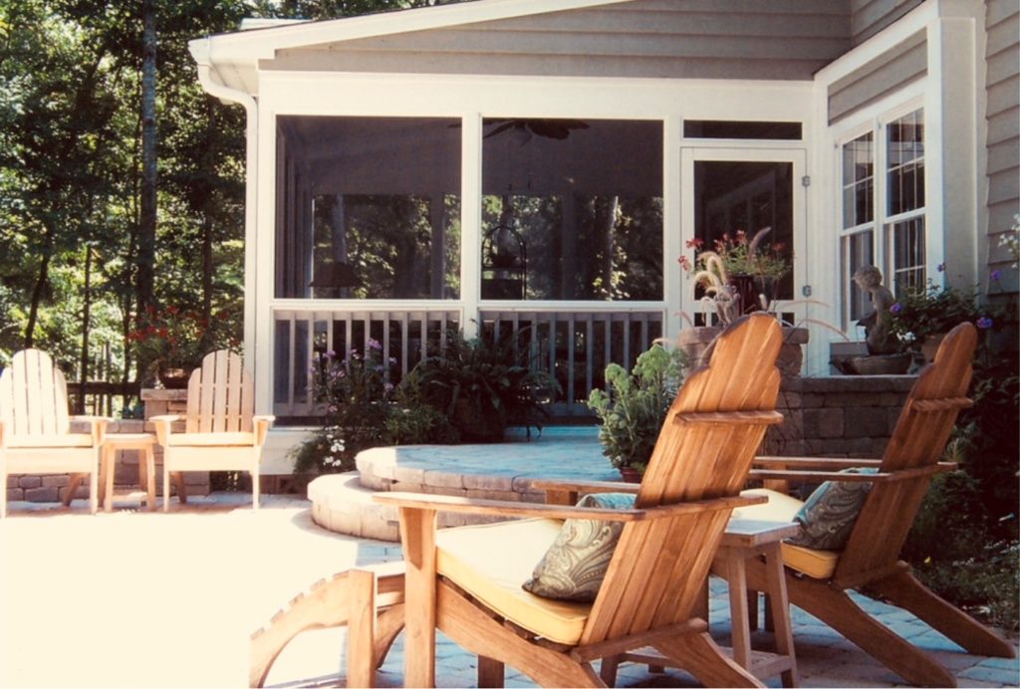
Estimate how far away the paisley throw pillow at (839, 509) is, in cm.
355.1
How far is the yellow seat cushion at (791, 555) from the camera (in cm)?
350.4
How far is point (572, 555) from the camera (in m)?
2.658
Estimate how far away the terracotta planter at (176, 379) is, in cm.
862.5
